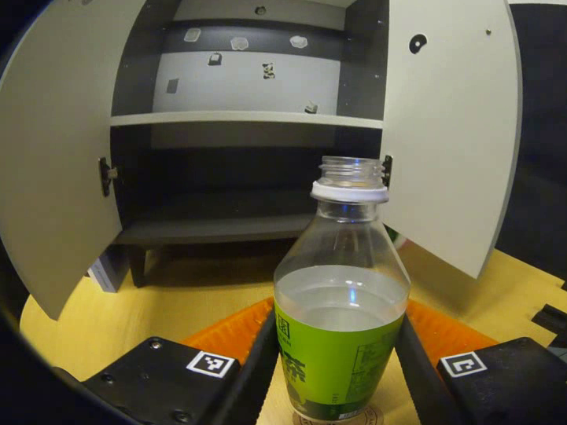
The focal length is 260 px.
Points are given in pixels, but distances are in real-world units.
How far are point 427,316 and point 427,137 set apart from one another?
267 mm

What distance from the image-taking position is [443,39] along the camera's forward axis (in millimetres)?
204

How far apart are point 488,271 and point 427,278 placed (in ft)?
0.473

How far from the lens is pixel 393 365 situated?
0.233m

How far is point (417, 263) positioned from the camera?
43.5cm

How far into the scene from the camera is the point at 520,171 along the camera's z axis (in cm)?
57.8

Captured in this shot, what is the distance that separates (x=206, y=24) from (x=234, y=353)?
2.369 feet

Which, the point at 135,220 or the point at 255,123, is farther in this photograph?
the point at 255,123

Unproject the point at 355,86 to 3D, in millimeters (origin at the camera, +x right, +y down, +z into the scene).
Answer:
(153, -330, 495)

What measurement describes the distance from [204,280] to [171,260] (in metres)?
0.109

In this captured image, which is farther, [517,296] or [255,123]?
[255,123]

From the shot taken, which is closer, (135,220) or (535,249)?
(135,220)

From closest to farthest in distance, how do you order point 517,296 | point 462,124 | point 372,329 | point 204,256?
point 372,329, point 462,124, point 517,296, point 204,256

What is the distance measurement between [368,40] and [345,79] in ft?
0.477

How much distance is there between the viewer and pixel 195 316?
13.24 inches

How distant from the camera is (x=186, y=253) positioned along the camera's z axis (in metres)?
0.506

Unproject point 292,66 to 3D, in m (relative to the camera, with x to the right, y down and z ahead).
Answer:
(0.004, -0.418, 0.542)

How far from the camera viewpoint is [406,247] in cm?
49.0

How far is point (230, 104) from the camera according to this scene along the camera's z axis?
0.552 meters

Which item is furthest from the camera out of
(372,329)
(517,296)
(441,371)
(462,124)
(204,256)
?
(204,256)

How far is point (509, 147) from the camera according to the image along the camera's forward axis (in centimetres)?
15.9

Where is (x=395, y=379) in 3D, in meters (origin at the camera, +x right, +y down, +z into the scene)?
(0.112, 0.227, 0.212)

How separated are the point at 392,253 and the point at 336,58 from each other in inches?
26.42
